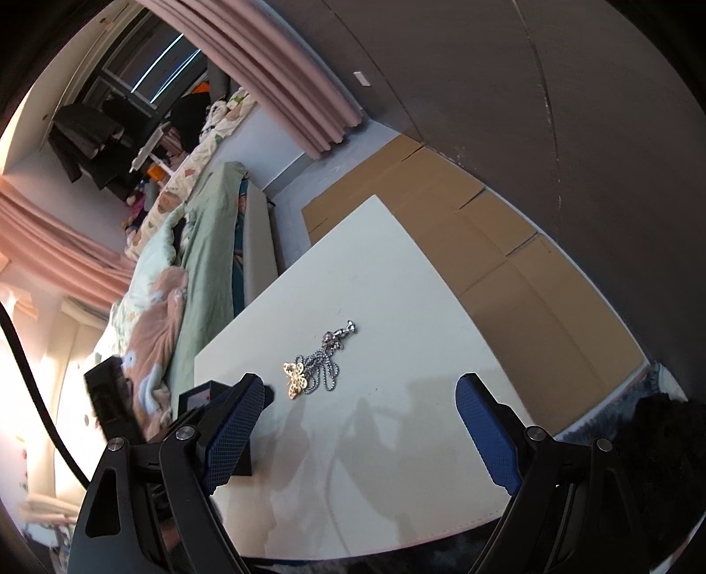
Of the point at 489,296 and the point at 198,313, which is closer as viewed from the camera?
the point at 198,313

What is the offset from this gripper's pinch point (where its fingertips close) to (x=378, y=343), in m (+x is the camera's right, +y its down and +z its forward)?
(0.018, -0.001, 0.119)

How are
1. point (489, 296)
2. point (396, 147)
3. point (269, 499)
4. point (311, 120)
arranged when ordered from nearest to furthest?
1. point (269, 499)
2. point (489, 296)
3. point (396, 147)
4. point (311, 120)

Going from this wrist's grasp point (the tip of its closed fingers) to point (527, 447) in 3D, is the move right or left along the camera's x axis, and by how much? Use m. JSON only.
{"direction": "right", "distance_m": 0.051}

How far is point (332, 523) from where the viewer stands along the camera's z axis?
0.618 ft

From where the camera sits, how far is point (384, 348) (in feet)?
0.793

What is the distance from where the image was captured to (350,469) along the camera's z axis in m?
0.207

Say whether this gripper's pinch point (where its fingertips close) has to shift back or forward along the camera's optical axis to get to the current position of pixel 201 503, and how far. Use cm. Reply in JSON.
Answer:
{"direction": "back", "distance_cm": 8.6}

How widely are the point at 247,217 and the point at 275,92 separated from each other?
0.736 meters

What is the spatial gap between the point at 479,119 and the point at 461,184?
335 mm

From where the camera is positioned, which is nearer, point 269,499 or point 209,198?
point 269,499

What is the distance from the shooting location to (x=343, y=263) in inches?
12.60

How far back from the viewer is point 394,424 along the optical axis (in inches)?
8.05

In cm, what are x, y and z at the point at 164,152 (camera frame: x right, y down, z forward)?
(-168.6, -132.5, 166.5)

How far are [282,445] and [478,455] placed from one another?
20.3 centimetres

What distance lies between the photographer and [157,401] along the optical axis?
45.3 cm

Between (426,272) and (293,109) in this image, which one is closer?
(426,272)

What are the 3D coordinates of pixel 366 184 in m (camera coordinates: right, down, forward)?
(0.043, -0.542, 1.156)

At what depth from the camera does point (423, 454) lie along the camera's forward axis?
180mm

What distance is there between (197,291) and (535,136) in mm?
867

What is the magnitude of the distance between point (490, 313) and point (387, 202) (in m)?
0.615

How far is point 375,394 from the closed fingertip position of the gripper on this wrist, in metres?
0.108

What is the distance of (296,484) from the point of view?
0.229 m

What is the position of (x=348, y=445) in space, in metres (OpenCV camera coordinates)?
(-0.008, 0.126, 0.220)

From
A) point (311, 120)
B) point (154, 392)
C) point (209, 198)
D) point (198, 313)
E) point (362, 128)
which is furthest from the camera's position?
point (362, 128)

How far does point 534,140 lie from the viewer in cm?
38.8

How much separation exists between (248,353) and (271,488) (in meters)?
0.190
